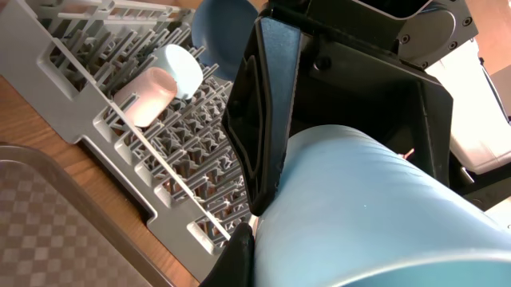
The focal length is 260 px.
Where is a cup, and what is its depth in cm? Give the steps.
Pixel: (176, 60)
Opposite edges: (162, 47), (195, 91)
Apparent size = √((195 − 162)² + (91 − 47)²) = 55 px
Real size ≈ 10.3 cm
Depth = focal length × real size / apparent size = 260 × 10.3 / 55 = 48.7 cm
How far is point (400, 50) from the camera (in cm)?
18.2
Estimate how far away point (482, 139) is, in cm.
27.2
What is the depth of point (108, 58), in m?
0.473
